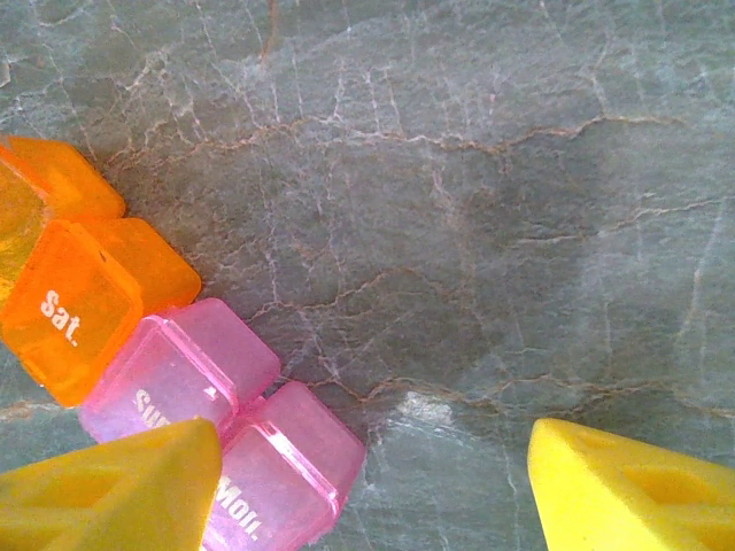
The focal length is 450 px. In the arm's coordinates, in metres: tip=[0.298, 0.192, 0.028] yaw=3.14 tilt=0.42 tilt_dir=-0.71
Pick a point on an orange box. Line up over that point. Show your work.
Orange box: at (95, 276)
Spot straight below the gripper: (391, 412)
Offset right in the picture ≈ -0.058 m
Offset up in the picture ≈ 0.034 m
Picture right, in the arm's axes = (cos(yaw), sin(yaw)) = (cos(3.14), sin(3.14)) = (-1.000, 0.002)
Picture up, in the arm's axes = (-sin(yaw), cos(yaw)) = (-0.002, -1.000)
Move = offset right · picture right + offset up · picture up = -0.058 · (-1.000, 0.002) + 0.034 · (-0.002, -1.000) = (0.058, -0.034) m
Goal = tip + move = (0.298, 0.192) + (0.058, -0.034) = (0.356, 0.158) m
Distance to move = √(0.058² + (-0.034)²) = 0.067 m
Lined up before the move (within 0.02 m)? 0.067 ≥ 0.02, so no
